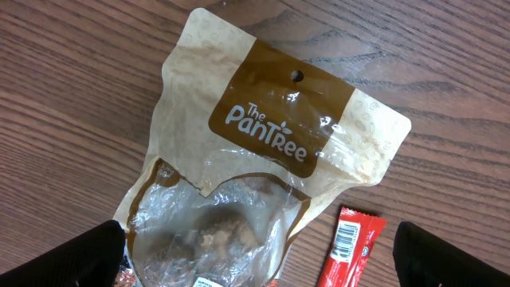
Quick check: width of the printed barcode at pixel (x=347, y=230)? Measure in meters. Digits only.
0.015

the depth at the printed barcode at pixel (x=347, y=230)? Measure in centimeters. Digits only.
18.9

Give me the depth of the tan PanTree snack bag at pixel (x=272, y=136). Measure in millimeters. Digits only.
154

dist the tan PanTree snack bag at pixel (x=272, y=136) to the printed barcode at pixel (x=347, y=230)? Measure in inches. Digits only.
3.8

